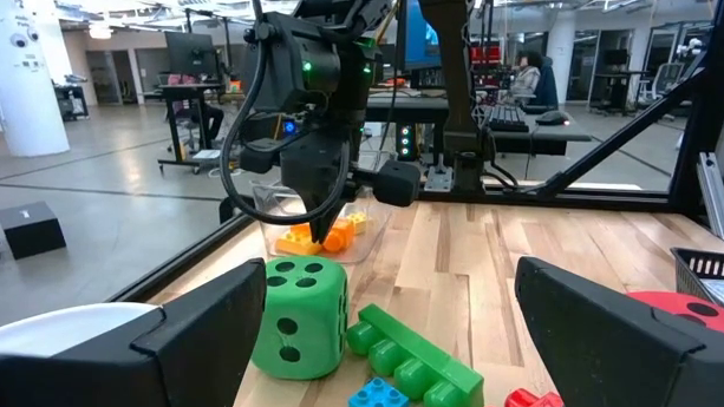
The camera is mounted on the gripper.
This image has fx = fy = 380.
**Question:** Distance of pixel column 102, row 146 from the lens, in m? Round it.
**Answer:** Close to 5.04 m.

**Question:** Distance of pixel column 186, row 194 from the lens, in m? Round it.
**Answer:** Close to 3.51 m.

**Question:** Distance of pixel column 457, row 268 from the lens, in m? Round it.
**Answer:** Close to 0.50 m.

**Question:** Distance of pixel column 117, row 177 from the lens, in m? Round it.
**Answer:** Close to 4.04 m.

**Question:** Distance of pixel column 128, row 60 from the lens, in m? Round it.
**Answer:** Close to 5.25 m.

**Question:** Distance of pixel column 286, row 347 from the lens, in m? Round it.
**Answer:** Close to 0.30 m.

